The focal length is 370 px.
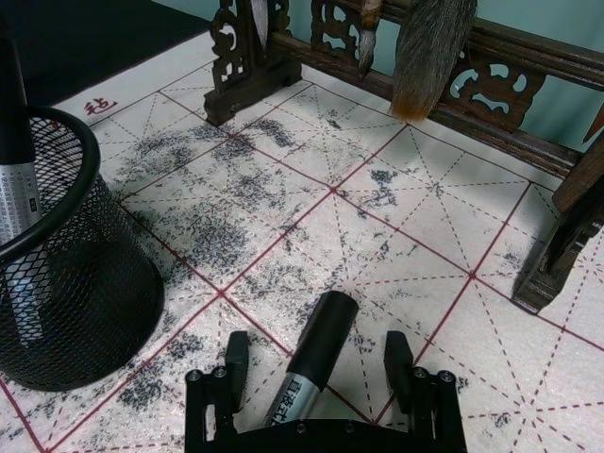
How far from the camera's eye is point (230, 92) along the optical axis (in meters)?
0.290

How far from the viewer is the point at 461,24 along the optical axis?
16.0 cm

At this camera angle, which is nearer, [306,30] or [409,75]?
[409,75]

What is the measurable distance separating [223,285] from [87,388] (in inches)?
3.11

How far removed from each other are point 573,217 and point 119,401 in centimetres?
23.6

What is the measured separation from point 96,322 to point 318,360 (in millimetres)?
95

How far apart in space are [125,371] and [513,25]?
1.073 ft

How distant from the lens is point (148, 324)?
18.7 cm

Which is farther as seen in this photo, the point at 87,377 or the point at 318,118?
the point at 318,118

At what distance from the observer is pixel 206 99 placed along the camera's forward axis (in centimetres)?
28.8

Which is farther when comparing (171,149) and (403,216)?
(171,149)

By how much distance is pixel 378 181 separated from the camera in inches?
10.10

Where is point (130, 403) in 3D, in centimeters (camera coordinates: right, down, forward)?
(-7.7, 8.1, 16.8)

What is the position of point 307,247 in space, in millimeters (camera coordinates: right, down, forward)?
(4, 12, 221)

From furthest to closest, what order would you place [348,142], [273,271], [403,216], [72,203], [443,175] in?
[348,142] > [443,175] > [403,216] > [273,271] > [72,203]

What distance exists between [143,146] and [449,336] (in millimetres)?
246

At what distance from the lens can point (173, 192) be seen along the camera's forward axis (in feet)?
0.820

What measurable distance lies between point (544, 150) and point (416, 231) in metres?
0.079

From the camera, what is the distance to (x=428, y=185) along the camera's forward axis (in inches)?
9.99

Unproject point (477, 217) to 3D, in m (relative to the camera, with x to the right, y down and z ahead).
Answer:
(0.113, -0.006, 0.236)

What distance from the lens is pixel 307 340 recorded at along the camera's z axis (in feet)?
0.565

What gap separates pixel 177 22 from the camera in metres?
0.423

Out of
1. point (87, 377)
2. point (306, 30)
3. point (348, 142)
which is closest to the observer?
point (87, 377)
